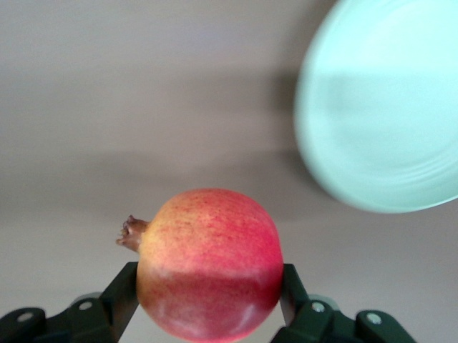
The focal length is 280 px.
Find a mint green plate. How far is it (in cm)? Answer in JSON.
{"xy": [376, 116], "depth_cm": 25.4}
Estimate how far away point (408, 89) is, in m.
0.25
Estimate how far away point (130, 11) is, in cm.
21.2
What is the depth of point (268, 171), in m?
0.27
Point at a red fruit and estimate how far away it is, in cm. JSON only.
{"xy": [210, 269], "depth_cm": 11.2}
